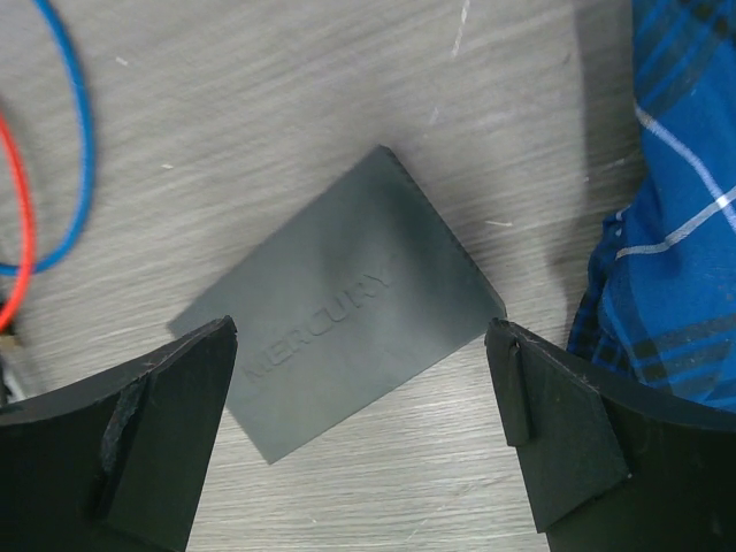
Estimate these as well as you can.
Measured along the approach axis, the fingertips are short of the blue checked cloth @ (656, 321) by 1 cm.
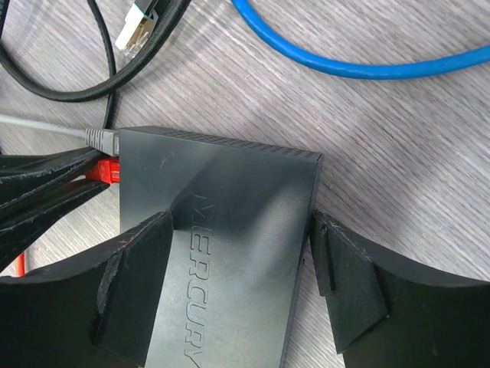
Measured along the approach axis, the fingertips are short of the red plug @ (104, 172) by 3 cm.
